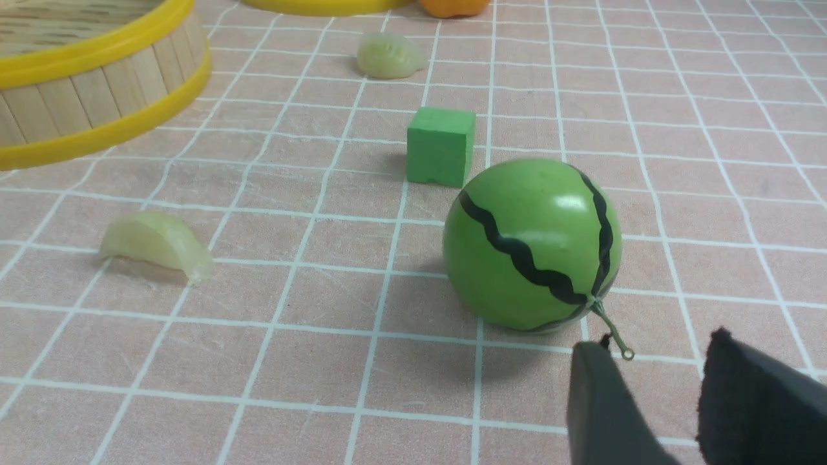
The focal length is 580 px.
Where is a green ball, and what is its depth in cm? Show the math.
Position in the image: (532, 241)
Edges: (443, 245), (621, 245)
Size in pixels = 621 - 443 = 178 px
Actual size ≈ 7.5 cm
Depth = focal length * actual size / size in pixels = 580 * 7.5 / 178 = 24.4 cm
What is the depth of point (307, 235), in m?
0.326
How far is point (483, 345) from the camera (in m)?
0.270
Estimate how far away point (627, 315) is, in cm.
28.5
